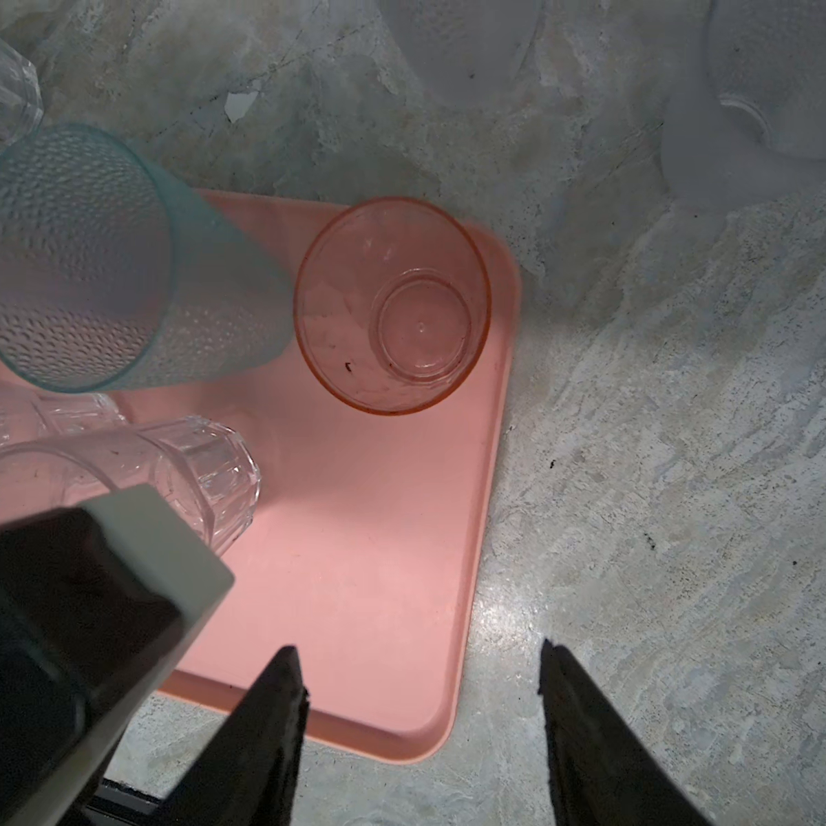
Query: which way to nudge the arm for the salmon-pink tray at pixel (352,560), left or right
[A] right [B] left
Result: B
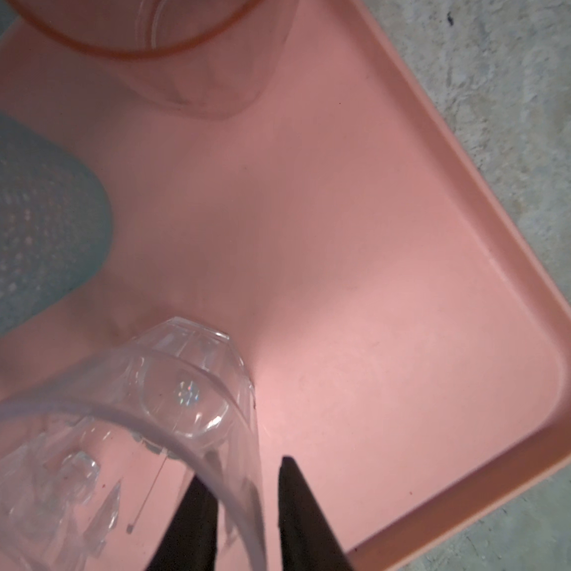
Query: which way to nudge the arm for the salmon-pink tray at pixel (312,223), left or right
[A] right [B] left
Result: A
